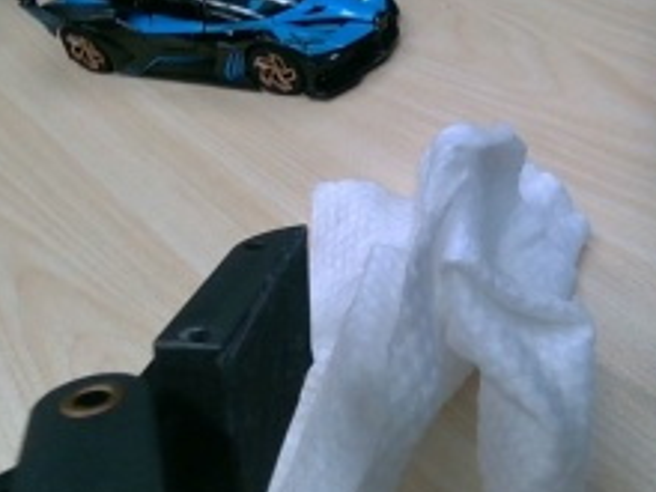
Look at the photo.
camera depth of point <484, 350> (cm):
11
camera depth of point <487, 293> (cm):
12
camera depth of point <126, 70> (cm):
28
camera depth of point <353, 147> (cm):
22
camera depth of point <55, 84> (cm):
29
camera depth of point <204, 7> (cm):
25
